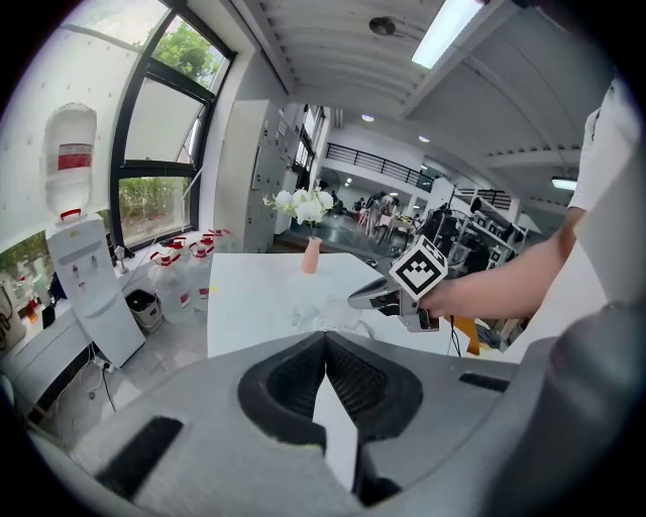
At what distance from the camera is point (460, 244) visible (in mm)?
1987

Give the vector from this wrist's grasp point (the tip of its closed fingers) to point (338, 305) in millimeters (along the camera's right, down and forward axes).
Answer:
(27, 55, 218)

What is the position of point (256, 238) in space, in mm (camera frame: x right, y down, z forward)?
(-823, -226, 1810)

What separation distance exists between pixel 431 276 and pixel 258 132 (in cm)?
169.7

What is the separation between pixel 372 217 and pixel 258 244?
2.925 m

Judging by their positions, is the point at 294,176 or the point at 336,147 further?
the point at 336,147

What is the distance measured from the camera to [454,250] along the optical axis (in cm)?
206.4

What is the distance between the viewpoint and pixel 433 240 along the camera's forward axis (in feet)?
8.255

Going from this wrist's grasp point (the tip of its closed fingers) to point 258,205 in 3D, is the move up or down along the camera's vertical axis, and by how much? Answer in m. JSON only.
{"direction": "up", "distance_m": 0.641}

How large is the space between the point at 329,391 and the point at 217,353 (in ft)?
0.678

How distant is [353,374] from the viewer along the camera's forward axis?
2.72 inches

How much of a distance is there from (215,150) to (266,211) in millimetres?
933

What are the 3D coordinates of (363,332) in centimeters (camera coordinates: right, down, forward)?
(8.7, 16.2, 29.9)

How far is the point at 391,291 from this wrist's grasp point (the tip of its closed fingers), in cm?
17.5

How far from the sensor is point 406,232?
354.9cm

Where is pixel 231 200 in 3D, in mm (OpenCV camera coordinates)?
(-932, -579, 1374)

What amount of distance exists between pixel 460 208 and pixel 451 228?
0.639 m

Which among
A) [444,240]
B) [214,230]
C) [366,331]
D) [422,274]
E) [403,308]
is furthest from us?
[444,240]

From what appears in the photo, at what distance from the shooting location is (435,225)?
2.571 m

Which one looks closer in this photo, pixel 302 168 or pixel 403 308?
pixel 403 308

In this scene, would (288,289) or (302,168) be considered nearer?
(288,289)

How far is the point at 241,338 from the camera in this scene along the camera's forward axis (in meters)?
0.259

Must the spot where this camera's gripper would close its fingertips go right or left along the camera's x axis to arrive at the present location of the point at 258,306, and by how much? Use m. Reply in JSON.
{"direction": "left", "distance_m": 0.166}

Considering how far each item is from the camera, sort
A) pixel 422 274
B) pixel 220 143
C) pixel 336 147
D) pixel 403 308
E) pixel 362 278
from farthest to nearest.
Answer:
pixel 336 147, pixel 220 143, pixel 362 278, pixel 403 308, pixel 422 274

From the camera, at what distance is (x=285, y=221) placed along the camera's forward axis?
2.628 m

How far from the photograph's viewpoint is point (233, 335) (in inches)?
10.14

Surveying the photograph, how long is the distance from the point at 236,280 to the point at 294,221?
2.949m
